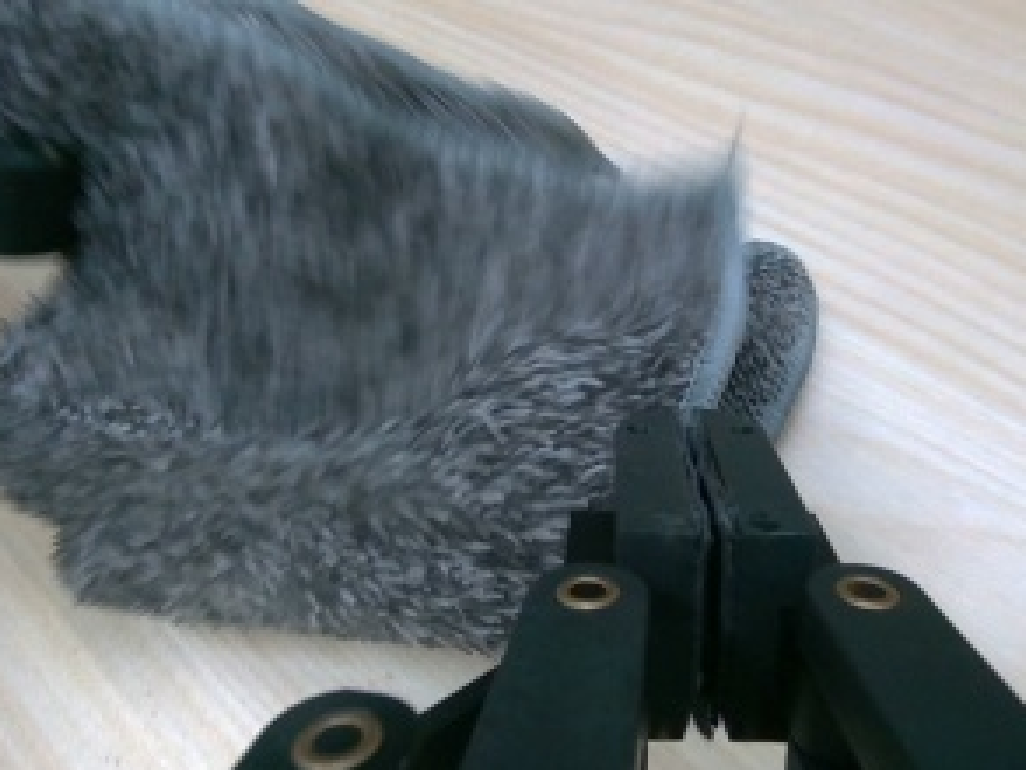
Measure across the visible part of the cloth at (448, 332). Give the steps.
True size ≈ 13.0 cm
Edges: (46, 291), (701, 358)
Size in the image = √((701 - 46)² + (358 - 291)²) = 658 px
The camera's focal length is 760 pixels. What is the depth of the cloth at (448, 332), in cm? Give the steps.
Depth = focal length × true size / size in the image = 760 × 13.0 / 658 = 15.0 cm
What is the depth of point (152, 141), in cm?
12.5
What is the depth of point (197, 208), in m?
0.14
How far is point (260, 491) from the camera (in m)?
0.16
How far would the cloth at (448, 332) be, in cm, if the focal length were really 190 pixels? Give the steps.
Depth = focal length × true size / size in the image = 190 × 13.0 / 658 = 3.8 cm
